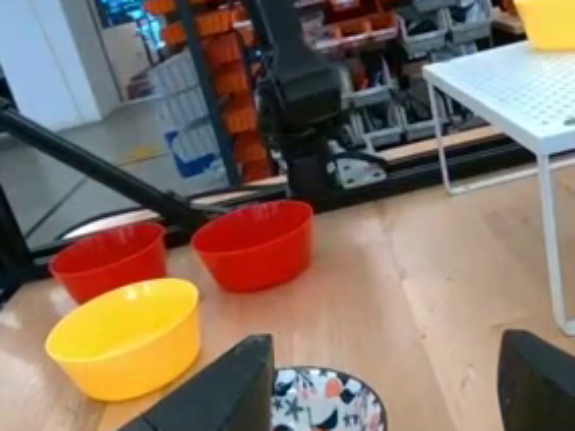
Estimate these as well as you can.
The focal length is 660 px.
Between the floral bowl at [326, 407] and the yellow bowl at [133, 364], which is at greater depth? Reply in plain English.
Between the floral bowl at [326, 407] and the yellow bowl at [133, 364], the more distant from the lens is the yellow bowl.

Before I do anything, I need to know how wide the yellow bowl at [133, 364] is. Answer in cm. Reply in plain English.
From the image, the width of the yellow bowl at [133, 364] is estimated at 10.0 centimeters.

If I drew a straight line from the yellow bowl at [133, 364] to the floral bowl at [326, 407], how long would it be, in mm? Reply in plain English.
Straight-line distance, the yellow bowl at [133, 364] to the floral bowl at [326, 407]: 178 millimeters.

